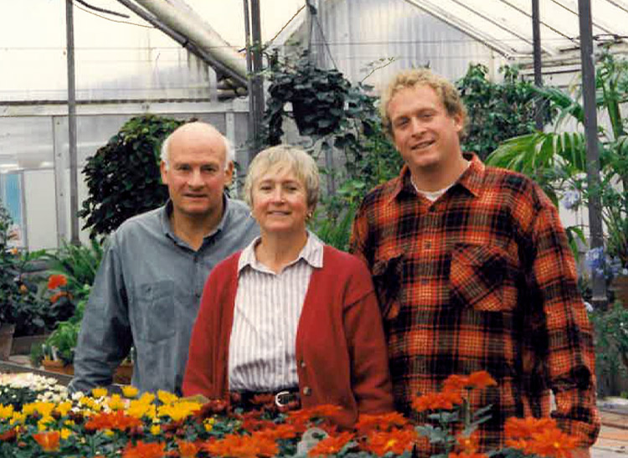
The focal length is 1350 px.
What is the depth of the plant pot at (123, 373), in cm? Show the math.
Edge pixels: (123, 363), (123, 384)
Real span: about 13.4 cm
Span in pixels = 384 - 363 = 21 px
Depth = focal length * real span / span in pixels = 1350 * 13.4 / 21 = 861.4 cm
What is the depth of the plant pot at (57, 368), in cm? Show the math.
Edge pixels: (42, 363), (73, 370)
Real span: about 22.5 cm
Span in pixels = sqrt((73 - 42)^2 + (370 - 363)^2) = 32 px
Depth = focal length * real span / span in pixels = 1350 * 22.5 / 32 = 949.2 cm
